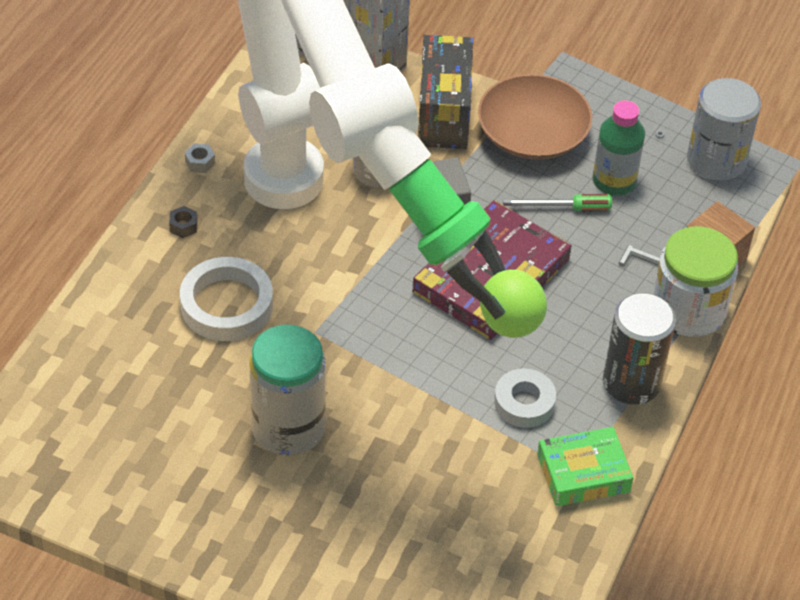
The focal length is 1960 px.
The distance from the camera to the jar at (x=697, y=279) is 2.17 m.
The distance from the camera to point (x=391, y=90) is 1.85 m.
The distance from the camera to the can at (x=723, y=129) is 2.33 m.
The distance from the camera to point (x=771, y=256) is 3.55 m.
The distance from the camera to point (x=626, y=133) is 2.31 m.
The distance from the camera to point (x=404, y=161) is 1.85 m.
The estimated depth of point (x=463, y=47) from the camera is 2.43 m.
The range from the camera to point (x=657, y=381) is 2.16 m.
